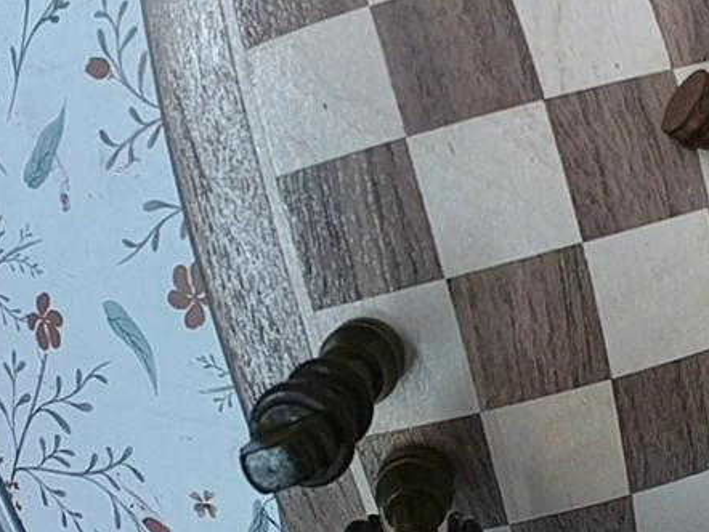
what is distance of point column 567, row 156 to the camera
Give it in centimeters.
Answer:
Roughly 10.4 cm.
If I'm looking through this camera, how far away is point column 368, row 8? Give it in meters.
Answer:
Roughly 0.109 m.
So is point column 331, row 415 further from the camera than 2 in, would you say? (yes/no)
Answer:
Yes.
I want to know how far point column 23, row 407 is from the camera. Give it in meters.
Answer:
Roughly 0.176 m.
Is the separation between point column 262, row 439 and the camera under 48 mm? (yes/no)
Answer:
No.
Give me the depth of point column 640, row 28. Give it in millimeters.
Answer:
Roughly 96 mm.
